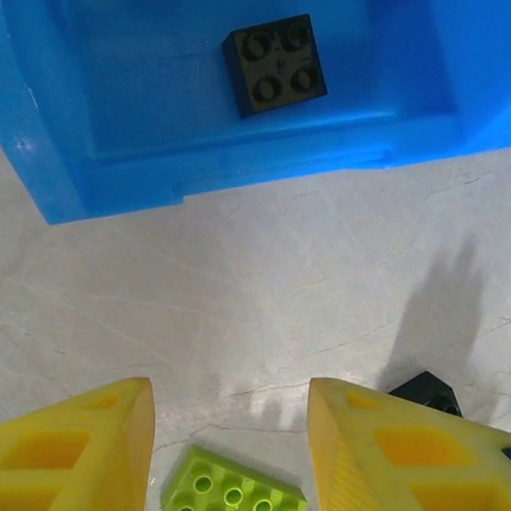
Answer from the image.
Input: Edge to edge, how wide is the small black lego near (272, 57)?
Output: 1.4 in
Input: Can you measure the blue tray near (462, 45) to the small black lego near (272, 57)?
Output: 2.6 in
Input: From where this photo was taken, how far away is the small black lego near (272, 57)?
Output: 7.1 in
